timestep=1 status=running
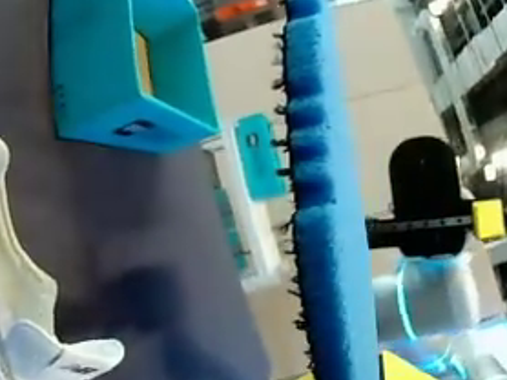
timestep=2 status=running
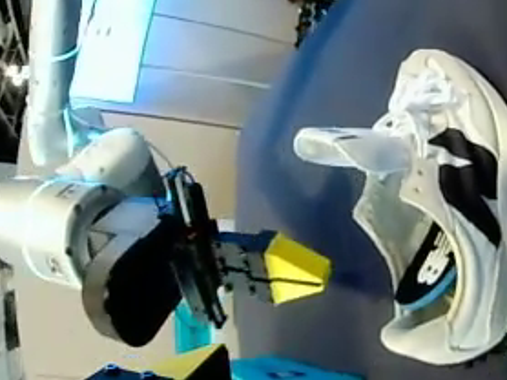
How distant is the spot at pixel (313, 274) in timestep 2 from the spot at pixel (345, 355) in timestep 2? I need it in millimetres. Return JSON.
{"answer_mm": 328}
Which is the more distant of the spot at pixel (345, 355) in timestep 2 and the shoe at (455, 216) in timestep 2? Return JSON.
{"answer": "spot at pixel (345, 355) in timestep 2"}
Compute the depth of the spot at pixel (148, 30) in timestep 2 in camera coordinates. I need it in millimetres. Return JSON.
{"answer_mm": 1929}
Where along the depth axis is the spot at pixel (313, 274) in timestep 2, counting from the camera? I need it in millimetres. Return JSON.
{"answer_mm": 233}
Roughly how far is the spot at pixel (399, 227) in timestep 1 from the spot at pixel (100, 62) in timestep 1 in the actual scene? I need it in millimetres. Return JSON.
{"answer_mm": 408}
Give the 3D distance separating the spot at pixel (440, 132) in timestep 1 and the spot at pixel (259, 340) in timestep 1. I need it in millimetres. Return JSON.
{"answer_mm": 1836}
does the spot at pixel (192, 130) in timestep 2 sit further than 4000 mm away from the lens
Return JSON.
{"answer": false}
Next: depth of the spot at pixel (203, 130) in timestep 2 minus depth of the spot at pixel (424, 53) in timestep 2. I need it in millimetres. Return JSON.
{"answer_mm": 2044}
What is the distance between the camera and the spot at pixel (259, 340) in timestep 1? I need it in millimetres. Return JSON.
{"answer_mm": 1075}
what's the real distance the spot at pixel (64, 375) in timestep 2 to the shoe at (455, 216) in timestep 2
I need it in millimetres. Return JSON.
{"answer_mm": 2515}
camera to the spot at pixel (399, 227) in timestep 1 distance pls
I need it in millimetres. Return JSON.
{"answer_mm": 324}
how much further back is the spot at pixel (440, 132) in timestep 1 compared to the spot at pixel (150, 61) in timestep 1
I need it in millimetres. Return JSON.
{"answer_mm": 1394}
